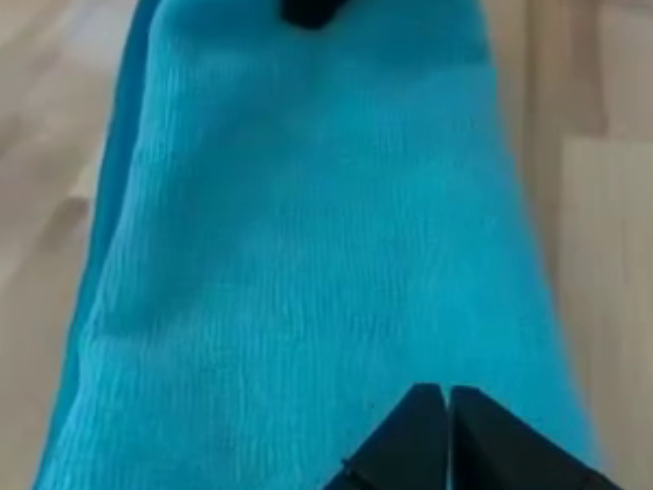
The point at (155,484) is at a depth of 11.8 cm.
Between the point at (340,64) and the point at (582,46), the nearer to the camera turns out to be the point at (340,64).
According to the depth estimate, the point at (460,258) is 15.6 cm from the camera.
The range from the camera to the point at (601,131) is 19.9 cm.
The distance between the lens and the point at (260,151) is 17.6 cm.
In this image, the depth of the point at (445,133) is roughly 18.4 cm.
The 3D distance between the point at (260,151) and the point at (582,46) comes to 12.0 cm.
